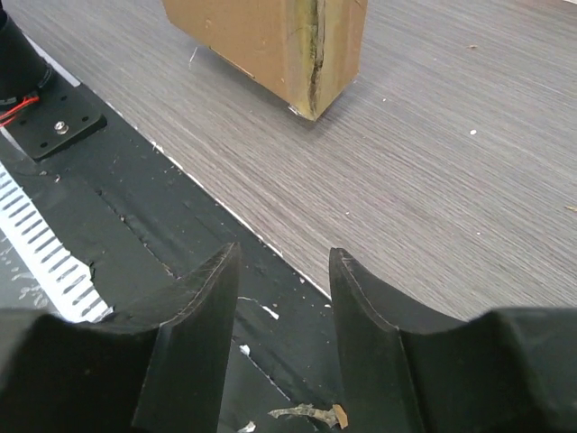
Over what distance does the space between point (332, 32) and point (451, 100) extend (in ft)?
0.477

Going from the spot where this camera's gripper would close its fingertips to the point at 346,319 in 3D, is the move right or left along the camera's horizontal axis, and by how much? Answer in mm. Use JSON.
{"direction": "right", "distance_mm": 20}

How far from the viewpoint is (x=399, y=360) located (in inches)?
2.32

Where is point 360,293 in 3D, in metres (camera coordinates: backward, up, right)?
(-0.096, -0.021, 0.019)

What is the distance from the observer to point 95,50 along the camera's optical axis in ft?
1.231

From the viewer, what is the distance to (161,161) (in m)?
0.295

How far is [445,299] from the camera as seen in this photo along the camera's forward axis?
0.227m

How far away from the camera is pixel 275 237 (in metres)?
0.255

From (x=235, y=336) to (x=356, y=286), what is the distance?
0.142m

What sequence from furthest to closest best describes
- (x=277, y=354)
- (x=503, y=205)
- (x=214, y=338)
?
(x=503, y=205)
(x=277, y=354)
(x=214, y=338)

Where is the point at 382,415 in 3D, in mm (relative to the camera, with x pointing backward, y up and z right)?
(-74, -42, 20)

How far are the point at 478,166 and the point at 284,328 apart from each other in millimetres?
196

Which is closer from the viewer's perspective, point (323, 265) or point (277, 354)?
point (277, 354)

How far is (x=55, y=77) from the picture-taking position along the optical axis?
0.342m

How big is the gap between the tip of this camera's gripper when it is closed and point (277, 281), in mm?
93

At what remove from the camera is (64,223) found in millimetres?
266

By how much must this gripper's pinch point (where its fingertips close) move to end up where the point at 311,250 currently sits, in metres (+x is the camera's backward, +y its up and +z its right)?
(-0.099, -0.006, 0.018)

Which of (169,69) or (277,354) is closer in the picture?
(277,354)

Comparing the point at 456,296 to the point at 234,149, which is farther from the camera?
the point at 234,149

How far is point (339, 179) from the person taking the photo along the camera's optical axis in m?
0.278

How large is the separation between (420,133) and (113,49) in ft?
1.080

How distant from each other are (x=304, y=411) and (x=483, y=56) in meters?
0.354

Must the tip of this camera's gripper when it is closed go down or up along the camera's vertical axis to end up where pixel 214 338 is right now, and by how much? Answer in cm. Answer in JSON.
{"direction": "down", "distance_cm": 1.8}

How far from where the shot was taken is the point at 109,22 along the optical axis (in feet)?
1.316

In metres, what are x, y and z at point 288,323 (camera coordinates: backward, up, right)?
(-0.224, -0.068, -0.001)

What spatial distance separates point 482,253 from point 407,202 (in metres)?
0.061

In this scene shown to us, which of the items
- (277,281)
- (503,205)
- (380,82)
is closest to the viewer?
(277,281)
